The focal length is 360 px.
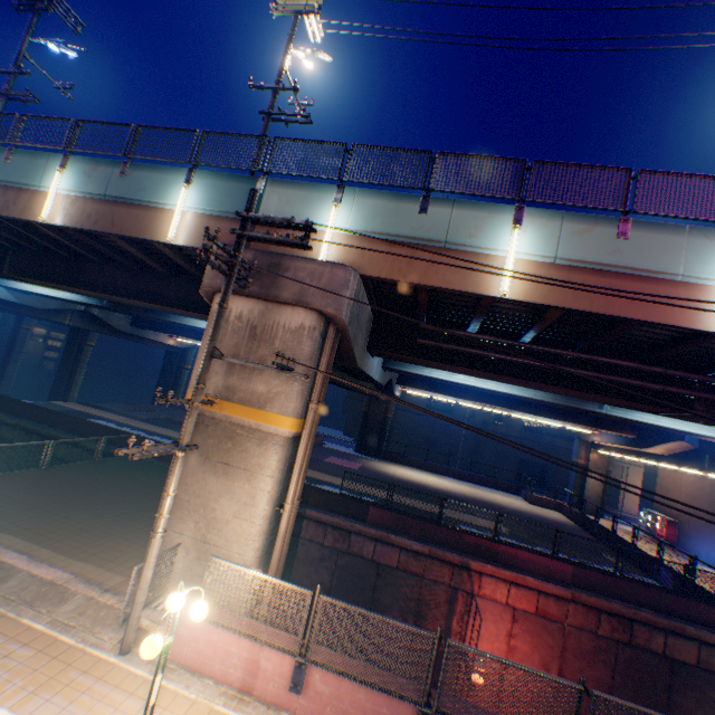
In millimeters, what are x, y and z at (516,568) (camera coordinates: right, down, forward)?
(7038, 9310, 15805)

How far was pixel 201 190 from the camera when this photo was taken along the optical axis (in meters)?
11.3

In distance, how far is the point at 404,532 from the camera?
16797mm

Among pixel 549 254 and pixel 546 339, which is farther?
pixel 546 339

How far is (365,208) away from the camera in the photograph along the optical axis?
33.7ft

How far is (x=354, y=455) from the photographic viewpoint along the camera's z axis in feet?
121

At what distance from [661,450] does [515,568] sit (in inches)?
632

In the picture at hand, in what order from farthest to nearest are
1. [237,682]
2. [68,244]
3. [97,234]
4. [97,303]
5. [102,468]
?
[97,303]
[102,468]
[68,244]
[97,234]
[237,682]

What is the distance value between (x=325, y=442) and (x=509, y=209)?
34.9m

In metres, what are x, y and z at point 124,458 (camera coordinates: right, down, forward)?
(-12.05, 5.23, 18.50)

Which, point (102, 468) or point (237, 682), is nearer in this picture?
point (237, 682)

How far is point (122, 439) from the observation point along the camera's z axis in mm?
20031

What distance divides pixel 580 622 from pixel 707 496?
20.4m

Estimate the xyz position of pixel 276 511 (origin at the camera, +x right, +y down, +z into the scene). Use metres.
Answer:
(-2.08, 3.95, 9.19)

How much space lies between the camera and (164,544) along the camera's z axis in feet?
29.8

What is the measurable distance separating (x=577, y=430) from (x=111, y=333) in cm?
4631

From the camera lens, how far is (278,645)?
6680mm

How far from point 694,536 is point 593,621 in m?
20.0

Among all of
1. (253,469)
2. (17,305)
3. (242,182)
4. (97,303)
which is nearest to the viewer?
(253,469)

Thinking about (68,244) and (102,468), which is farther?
(102,468)

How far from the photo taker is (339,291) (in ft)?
30.4

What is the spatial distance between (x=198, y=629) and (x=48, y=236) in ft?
52.4

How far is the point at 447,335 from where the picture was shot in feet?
41.9
